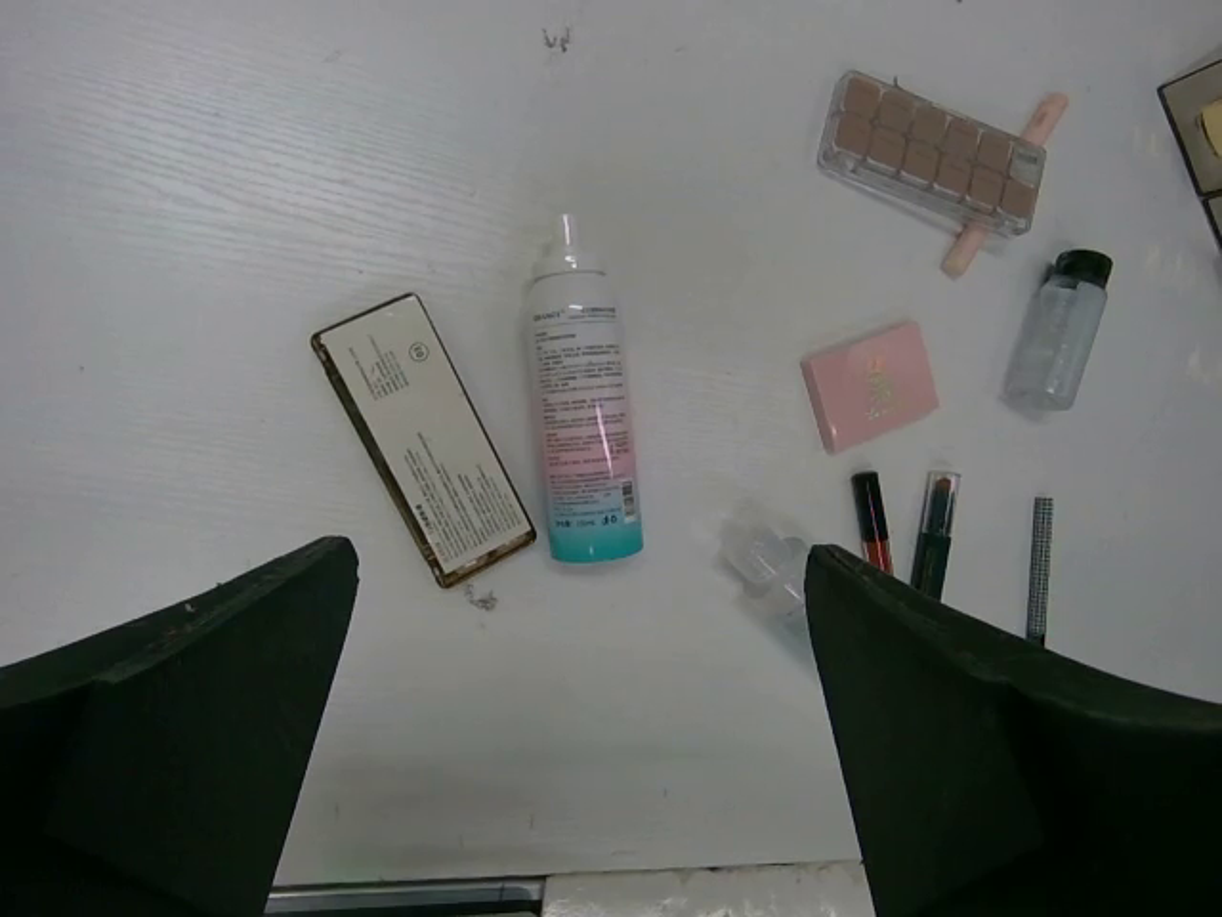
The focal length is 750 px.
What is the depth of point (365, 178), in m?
0.335
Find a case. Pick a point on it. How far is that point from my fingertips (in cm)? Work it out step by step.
Where the fingertips would meet: at (576, 555), depth ≈ 14.9 cm
Case: at (421, 436), depth ≈ 33.7 cm
Ahead = object depth - fingertip depth = 33.7 - 14.9 = 18.8 cm
Right of the fingertips ≈ -7.7 cm
Down from the fingertips ≈ -3.2 cm
Distance = √(ahead² + right² + down²) = √(18.8² + (-7.7)² + (-3.2)²) = 20.6 cm
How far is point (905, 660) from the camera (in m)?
0.099
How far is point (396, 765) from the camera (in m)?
0.352
